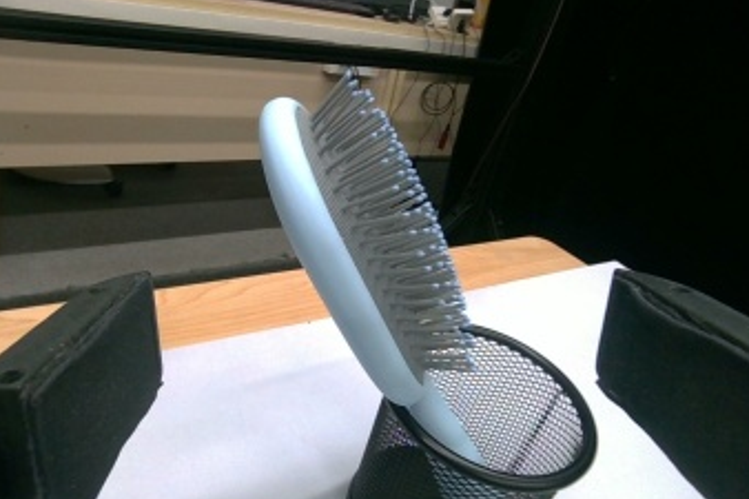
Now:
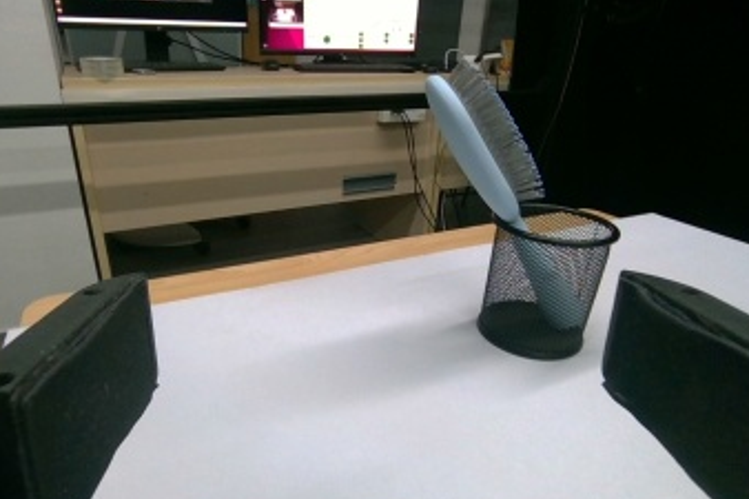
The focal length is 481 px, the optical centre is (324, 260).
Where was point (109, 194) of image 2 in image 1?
out of view
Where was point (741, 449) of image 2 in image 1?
on the gripper
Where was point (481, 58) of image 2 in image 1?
[451, 12]
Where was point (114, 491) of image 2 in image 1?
out of view
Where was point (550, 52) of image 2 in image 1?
[527, 18]
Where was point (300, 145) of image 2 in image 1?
[228, 88]
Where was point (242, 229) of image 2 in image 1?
[166, 171]
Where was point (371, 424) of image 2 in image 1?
out of view
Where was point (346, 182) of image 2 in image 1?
hidden
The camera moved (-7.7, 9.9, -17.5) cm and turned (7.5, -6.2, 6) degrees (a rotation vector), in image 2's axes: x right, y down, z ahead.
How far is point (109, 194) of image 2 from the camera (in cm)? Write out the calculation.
Match in image 1: out of view, so can't triangulate
Depth by eye ≈ 135.5 cm
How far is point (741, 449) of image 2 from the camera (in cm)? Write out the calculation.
Match in image 1: it moves with the camera, so can't triangulate
Depth by eye ≈ 6.6 cm
